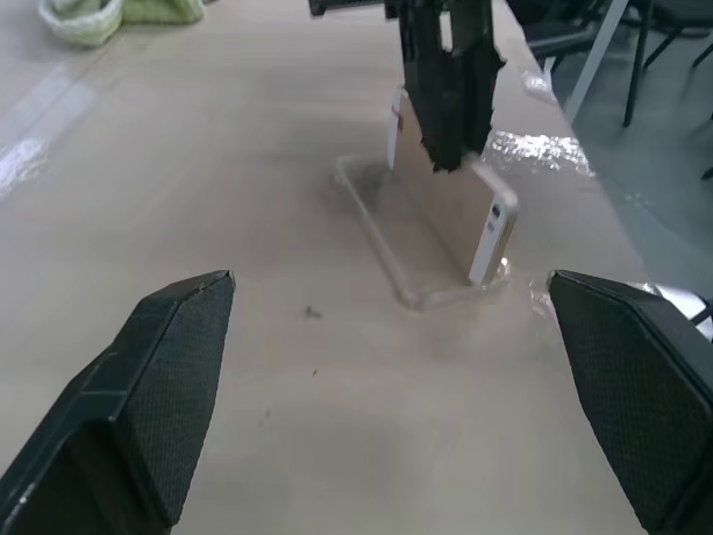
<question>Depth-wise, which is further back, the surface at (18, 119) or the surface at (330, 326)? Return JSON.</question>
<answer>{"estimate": "surface at (18, 119)"}</answer>
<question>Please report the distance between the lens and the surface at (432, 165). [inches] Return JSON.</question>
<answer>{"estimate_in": 9.3}</answer>
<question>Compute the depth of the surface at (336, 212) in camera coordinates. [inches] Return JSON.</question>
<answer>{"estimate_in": 10.1}</answer>
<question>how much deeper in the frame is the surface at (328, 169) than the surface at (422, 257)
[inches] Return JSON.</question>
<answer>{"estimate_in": 1.8}</answer>
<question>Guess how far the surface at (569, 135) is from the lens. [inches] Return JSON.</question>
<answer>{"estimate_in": 13.0}</answer>
